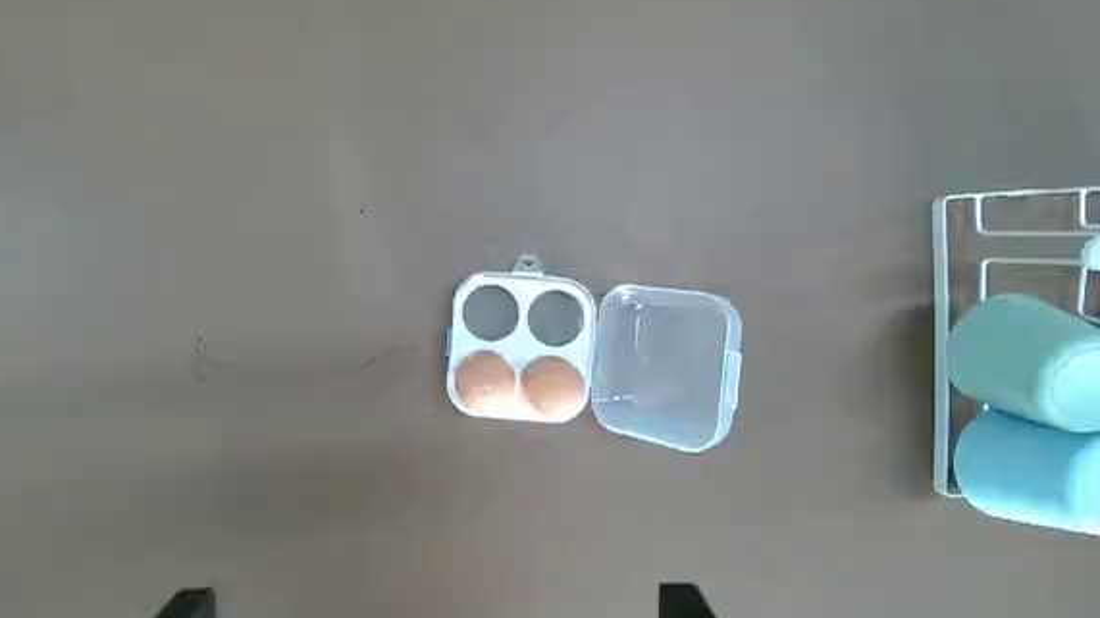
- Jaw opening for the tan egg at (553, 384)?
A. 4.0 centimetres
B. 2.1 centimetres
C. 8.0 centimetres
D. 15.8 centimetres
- A. 4.0 centimetres
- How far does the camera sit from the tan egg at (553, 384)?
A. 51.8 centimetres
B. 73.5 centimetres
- A. 51.8 centimetres
